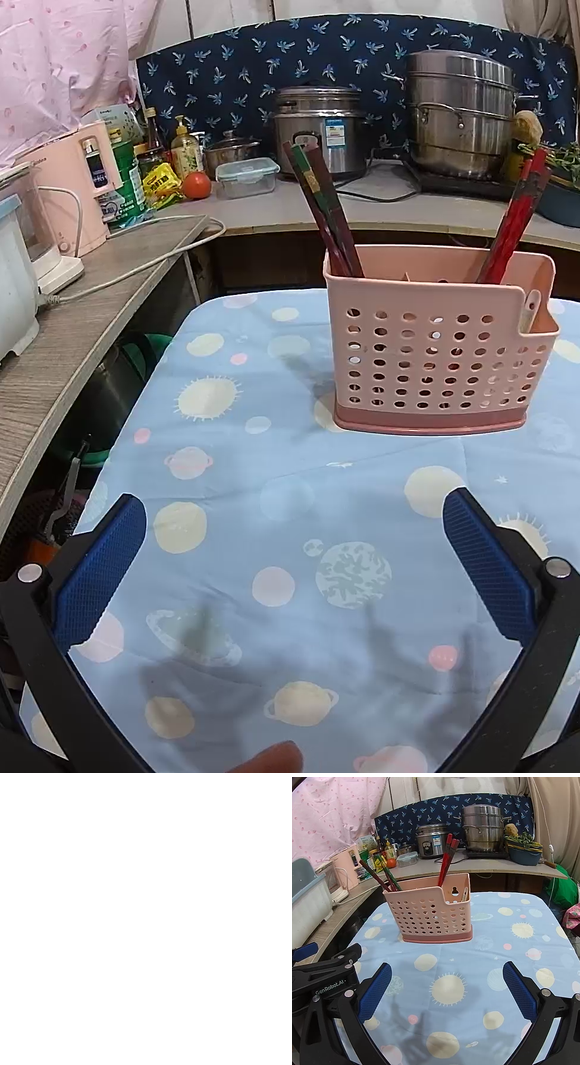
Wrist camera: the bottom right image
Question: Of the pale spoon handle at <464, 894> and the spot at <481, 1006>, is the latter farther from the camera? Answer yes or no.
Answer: no

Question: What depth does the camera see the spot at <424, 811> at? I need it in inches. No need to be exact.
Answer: 36 inches

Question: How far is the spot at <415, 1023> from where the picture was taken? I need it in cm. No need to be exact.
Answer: 19 centimetres

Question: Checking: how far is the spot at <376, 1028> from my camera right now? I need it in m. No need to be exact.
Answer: 0.19 metres

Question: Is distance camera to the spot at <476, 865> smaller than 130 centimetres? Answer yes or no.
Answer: yes

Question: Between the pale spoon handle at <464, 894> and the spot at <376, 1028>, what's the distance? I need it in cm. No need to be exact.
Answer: 34 centimetres

